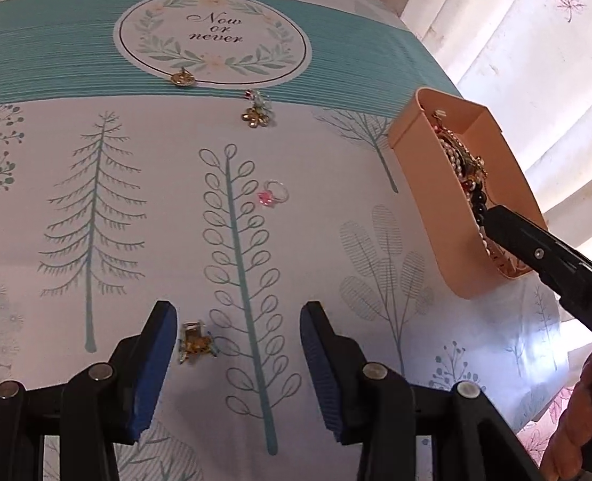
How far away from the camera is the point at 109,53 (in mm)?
217

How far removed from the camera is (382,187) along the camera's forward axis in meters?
0.247

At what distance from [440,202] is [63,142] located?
0.272 meters

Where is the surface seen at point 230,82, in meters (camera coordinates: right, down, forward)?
(-0.051, -0.130, 0.243)

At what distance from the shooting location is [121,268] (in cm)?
15.6

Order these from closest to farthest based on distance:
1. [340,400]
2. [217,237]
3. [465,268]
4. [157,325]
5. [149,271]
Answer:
[340,400] → [157,325] → [149,271] → [217,237] → [465,268]

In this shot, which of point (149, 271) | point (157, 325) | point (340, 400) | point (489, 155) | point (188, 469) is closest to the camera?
point (340, 400)

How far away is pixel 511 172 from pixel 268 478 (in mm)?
329

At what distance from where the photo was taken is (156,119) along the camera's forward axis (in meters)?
0.204

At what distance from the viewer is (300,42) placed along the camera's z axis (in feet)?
1.003

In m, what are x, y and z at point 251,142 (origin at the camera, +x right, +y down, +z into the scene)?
(-0.030, -0.069, 0.222)

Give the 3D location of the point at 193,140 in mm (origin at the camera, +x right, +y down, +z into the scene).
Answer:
(-69, -68, 207)

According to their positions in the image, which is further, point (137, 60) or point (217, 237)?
point (137, 60)

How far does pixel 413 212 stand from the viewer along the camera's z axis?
248 millimetres

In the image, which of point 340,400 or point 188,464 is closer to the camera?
point 340,400

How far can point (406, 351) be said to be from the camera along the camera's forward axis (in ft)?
0.644

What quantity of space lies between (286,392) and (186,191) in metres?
0.130

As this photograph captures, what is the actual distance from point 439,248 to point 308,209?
0.107 metres

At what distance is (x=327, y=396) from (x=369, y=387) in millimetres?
13

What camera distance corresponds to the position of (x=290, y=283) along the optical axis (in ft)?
0.617

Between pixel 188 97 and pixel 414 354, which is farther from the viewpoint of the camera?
pixel 188 97

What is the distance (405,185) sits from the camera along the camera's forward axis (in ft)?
0.846

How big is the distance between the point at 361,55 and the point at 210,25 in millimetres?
177
